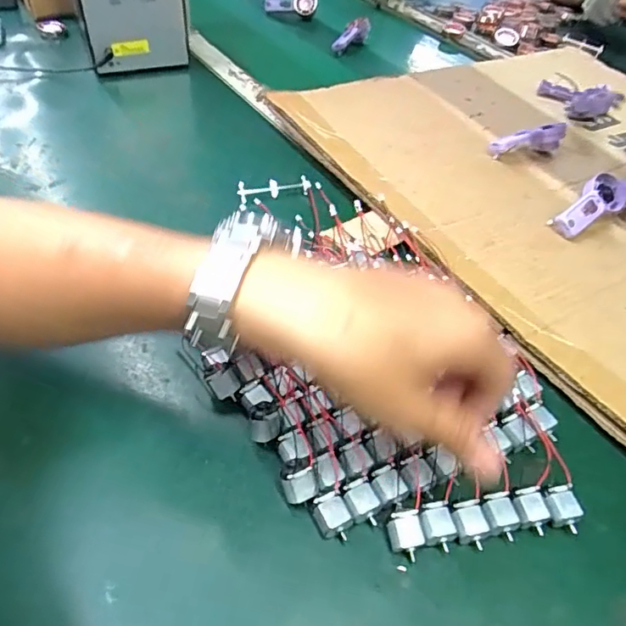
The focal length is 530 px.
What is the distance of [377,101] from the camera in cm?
64.9

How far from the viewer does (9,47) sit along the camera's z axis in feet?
2.475

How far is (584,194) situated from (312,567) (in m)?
0.431

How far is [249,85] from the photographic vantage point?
0.728 m

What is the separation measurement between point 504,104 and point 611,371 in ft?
1.367

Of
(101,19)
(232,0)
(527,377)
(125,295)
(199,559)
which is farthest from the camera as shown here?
(232,0)

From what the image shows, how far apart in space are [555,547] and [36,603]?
28.9 cm

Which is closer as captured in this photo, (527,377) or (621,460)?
(621,460)

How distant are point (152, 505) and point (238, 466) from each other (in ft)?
0.184

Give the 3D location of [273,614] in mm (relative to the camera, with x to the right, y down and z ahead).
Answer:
(-21, 162, 286)

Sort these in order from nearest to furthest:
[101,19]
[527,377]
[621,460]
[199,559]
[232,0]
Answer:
[199,559] < [621,460] < [527,377] < [101,19] < [232,0]

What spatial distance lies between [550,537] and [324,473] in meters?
0.137

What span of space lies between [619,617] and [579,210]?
349 mm

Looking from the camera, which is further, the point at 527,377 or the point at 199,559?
the point at 527,377

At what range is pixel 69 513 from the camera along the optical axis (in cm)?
31.6

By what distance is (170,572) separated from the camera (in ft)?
0.982

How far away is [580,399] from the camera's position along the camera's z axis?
0.375 meters

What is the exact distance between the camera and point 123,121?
0.741 metres

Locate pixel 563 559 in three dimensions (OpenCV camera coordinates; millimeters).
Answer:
(144, 142, 308)

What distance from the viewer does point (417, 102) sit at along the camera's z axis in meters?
0.655

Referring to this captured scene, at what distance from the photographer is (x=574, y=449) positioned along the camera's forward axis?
13.99 inches

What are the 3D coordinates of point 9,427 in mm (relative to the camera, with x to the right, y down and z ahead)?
(-198, 75, 350)

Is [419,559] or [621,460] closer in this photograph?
[419,559]
